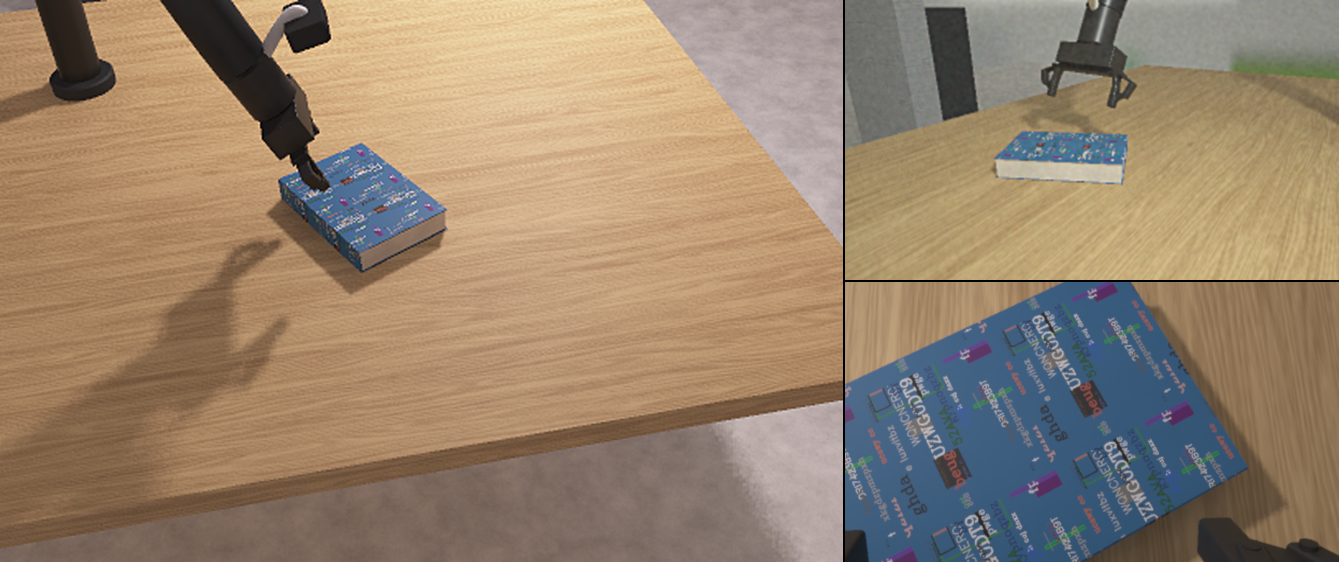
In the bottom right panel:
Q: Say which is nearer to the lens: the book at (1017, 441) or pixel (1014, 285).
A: The book at (1017, 441)
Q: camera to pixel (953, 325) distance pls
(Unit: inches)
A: Roughly 9.4in
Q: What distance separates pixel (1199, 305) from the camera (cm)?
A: Roughly 26.3cm
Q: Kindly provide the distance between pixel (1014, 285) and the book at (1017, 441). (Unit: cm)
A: Roughly 9.8cm
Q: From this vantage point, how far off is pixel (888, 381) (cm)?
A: Roughly 19.8cm
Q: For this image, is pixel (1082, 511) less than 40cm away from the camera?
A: Yes
